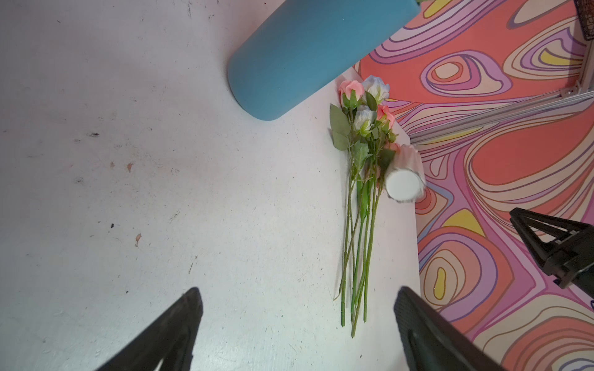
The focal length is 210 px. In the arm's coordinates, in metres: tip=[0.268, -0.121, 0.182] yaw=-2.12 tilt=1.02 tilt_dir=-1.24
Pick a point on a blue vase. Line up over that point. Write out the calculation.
Blue vase: at (314, 37)
Where the gripper would land: (176, 266)
Gap right in the picture ≈ 0.050 m
Gap up in the picture ≈ 0.197 m
Picture right, in the arm's axes = (cos(yaw), sin(yaw)) = (cos(-2.12), sin(-2.12)) = (-0.522, -0.853)
Picture up, in the arm's axes = (-sin(yaw), cos(yaw)) = (0.853, -0.522)
Move = gap right × picture right + gap up × picture up = 0.050 × (-0.522, -0.853) + 0.197 × (0.853, -0.522) = (0.142, -0.145) m
New position = tip + move = (0.268, -0.121) + (0.142, -0.145) = (0.410, -0.266) m
Distance to move = √(0.142² + (-0.145)²) = 0.203 m
Lined up to begin with (within 0.02 m)? 0.203 ≥ 0.02, so no
